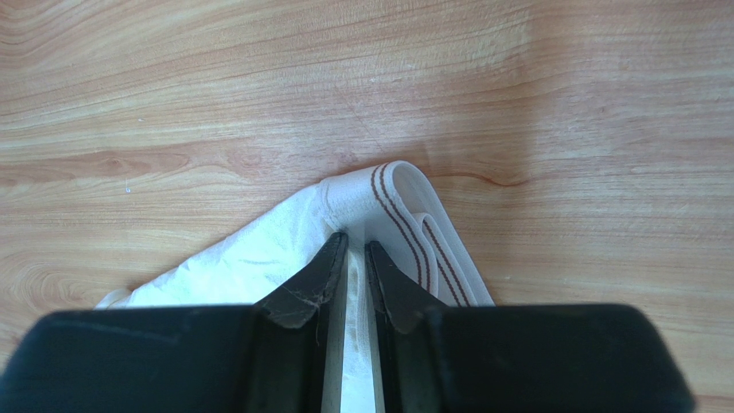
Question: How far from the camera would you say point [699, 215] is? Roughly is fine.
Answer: 11 centimetres

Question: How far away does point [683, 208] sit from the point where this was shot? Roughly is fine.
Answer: 11 centimetres

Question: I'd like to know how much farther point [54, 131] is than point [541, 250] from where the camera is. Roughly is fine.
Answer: 7 centimetres

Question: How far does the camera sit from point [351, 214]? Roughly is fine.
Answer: 14 centimetres

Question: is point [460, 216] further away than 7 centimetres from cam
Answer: yes

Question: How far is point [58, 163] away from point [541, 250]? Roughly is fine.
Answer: 26 centimetres

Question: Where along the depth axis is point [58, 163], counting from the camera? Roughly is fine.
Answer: 21 centimetres

